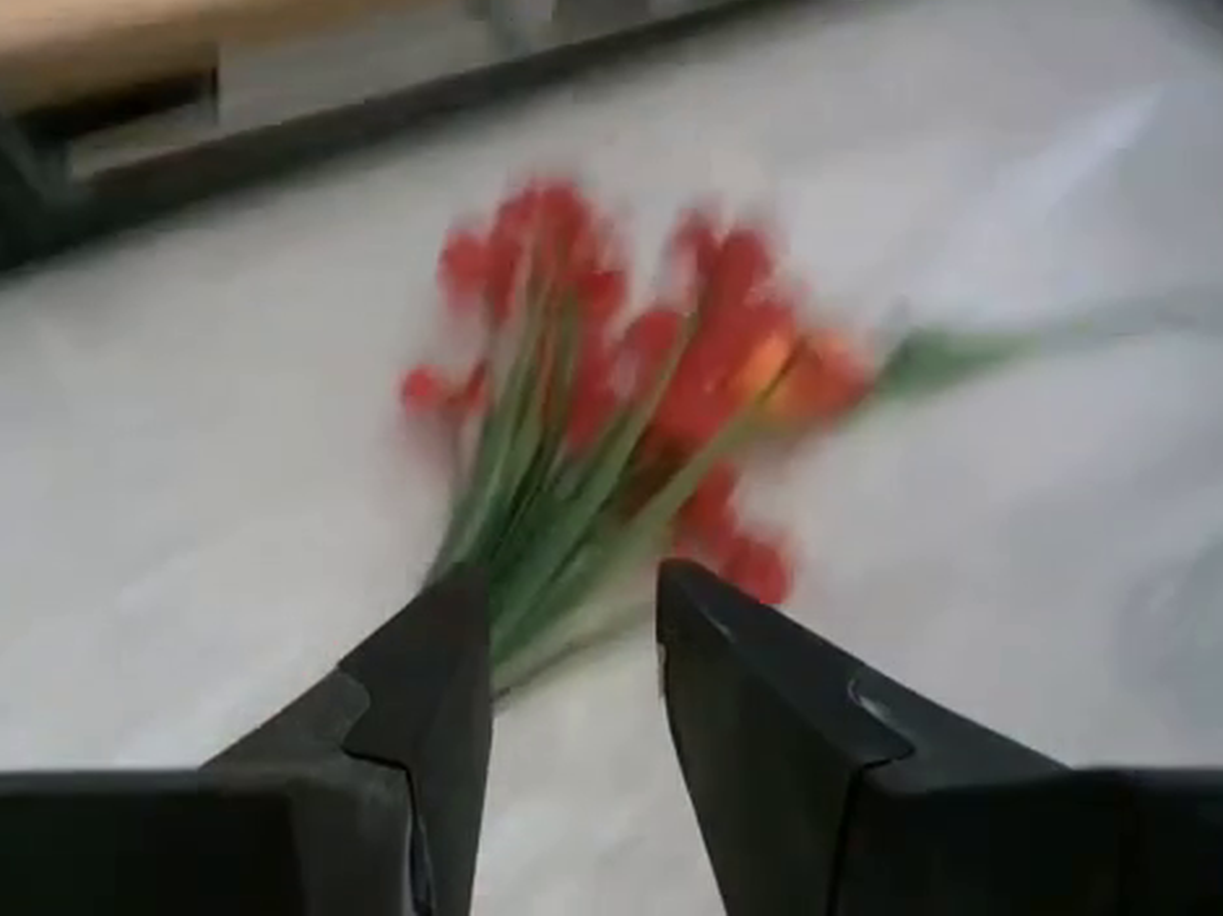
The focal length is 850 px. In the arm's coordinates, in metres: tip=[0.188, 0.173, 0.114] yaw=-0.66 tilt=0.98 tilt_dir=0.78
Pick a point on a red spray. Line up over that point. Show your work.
Red spray: pixel (620, 373)
Going straight down, the gripper lands at: (436, 822)
Offset right in the picture ≈ 0.051 m
Offset up in the picture ≈ 0.135 m
Picture right, in the arm's axes = (cos(yaw), sin(yaw)) = (cos(-0.66), sin(-0.66)) = (0.790, -0.613)
Picture up, in the arm's axes = (-sin(yaw), cos(yaw)) = (0.613, 0.790)
Move = offset right × picture right + offset up × picture up = 0.051 × (0.790, -0.613) + 0.135 × (0.613, 0.790) = (0.123, 0.075) m
Goal = tip + move = (0.188, 0.173) + (0.123, 0.075) = (0.311, 0.248) m
Distance to move = √(0.123² + 0.075²) = 0.144 m
Already lined up (within 0.02 m)? 0.144 ≥ 0.02, so no
